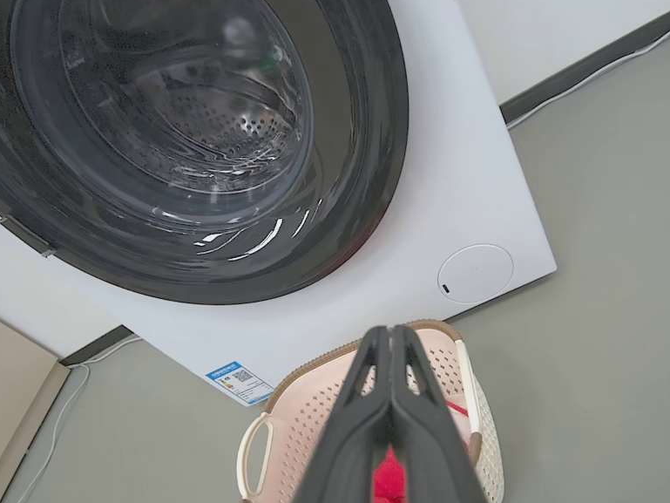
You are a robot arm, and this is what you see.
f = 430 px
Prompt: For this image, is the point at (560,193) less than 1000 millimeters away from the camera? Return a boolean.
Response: true

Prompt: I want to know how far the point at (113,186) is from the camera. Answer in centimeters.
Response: Estimated at 57.0 centimeters.

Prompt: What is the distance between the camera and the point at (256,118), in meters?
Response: That's 0.534 meters.

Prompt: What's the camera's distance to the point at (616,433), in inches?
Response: Its depth is about 17.3 inches.

